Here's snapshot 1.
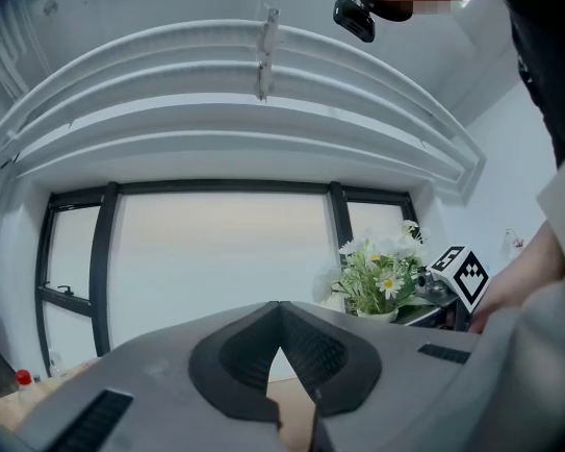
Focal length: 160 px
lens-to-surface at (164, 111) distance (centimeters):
62.1
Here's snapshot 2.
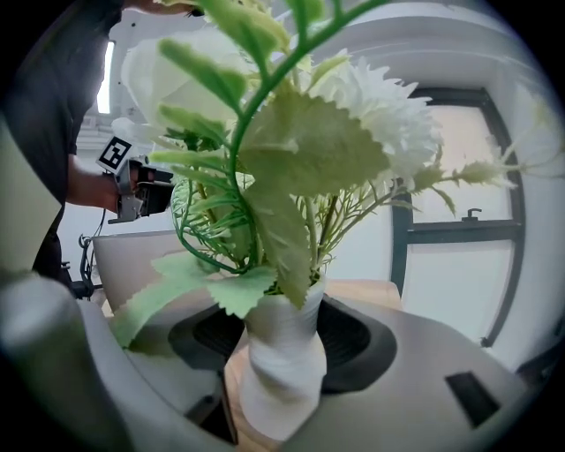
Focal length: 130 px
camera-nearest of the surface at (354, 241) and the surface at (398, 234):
surface at (398, 234)
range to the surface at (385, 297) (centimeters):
33.9
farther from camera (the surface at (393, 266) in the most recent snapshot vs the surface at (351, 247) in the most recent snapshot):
surface at (351, 247) in the most recent snapshot
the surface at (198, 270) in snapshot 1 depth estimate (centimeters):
83.4
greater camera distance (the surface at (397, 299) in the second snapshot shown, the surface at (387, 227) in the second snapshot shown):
surface at (387, 227) in the second snapshot shown
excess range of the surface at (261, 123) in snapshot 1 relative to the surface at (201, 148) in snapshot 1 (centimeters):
12.6
